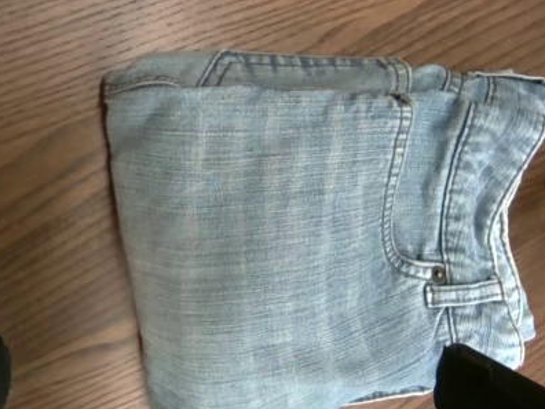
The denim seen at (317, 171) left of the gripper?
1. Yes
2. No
2.
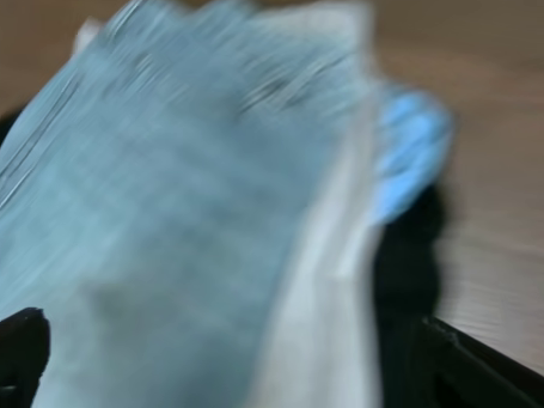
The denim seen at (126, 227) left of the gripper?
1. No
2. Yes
2.
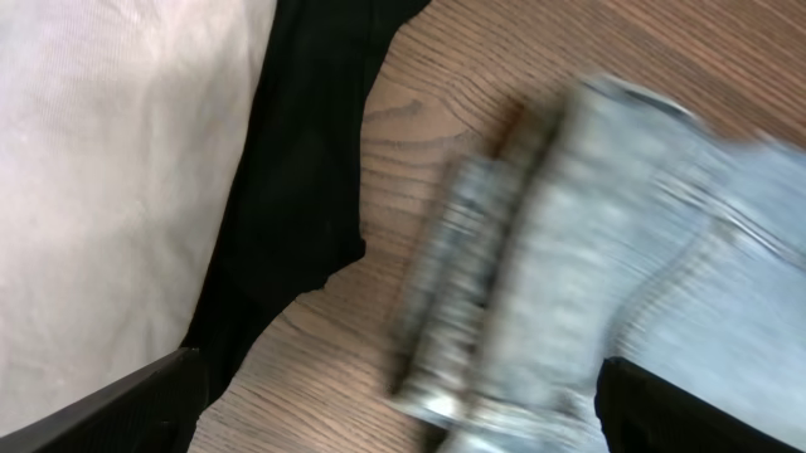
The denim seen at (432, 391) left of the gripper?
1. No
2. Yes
1.
